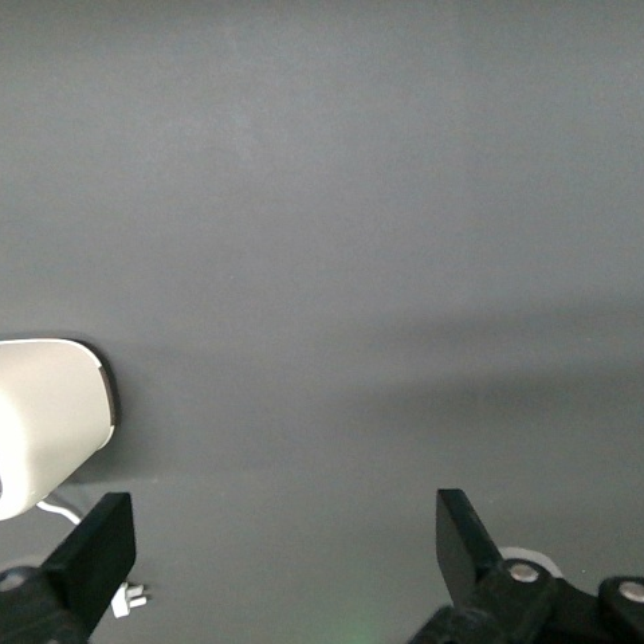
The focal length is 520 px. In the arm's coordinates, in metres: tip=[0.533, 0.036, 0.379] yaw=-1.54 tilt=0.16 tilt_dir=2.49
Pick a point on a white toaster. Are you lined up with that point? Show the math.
White toaster: pixel (8, 423)
Where the gripper would land: (348, 308)
Error right in the image ≈ -0.272 m
Error up in the image ≈ -0.069 m
Image right, in the arm's axes = (cos(yaw), sin(yaw)) = (cos(-1.54), sin(-1.54)) = (0.031, -1.000)
Image up, in the arm's axes = (-sin(yaw), cos(yaw)) = (1.000, 0.031)
Move = error right × image right + error up × image up = -0.272 × (0.031, -1.000) + (-0.069) × (1.000, 0.031) = (-0.077, 0.270) m
Target = tip + move = (0.533, 0.036) + (-0.077, 0.270) = (0.456, 0.306) m
Length of the move = √((-0.077)² + 0.270²) = 0.281 m
Lined up (within 0.02 m)? 0.281 ≥ 0.02, so no
